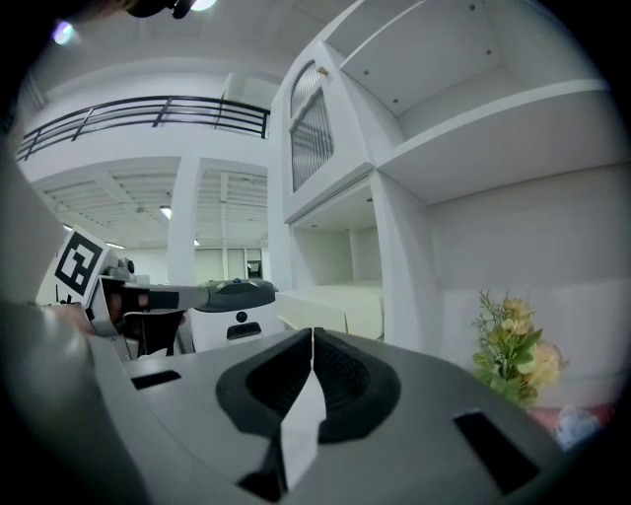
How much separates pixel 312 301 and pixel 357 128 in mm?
268

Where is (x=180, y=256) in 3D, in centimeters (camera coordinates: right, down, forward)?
(-117.4, 2.1, 104.9)

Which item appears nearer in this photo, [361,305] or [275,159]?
[361,305]

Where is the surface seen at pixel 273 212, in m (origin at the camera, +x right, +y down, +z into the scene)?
(-0.377, -0.383, 1.308)

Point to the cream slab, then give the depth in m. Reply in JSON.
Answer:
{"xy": [334, 306], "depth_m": 0.169}

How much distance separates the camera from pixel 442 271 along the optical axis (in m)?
0.29

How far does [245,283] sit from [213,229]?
11.406 feet

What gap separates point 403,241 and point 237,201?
2827 millimetres

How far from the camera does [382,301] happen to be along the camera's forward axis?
7.30 inches

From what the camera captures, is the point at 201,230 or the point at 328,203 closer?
the point at 328,203

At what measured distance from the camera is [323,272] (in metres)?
0.43

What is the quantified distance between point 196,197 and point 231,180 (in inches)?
31.87

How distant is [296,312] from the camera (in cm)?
25.3

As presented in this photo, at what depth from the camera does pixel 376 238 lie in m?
0.43

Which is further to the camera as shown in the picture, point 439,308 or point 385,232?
point 439,308

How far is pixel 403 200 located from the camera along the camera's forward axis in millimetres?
215

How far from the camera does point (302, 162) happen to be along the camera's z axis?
33.2 cm

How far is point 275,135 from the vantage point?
1.32 meters
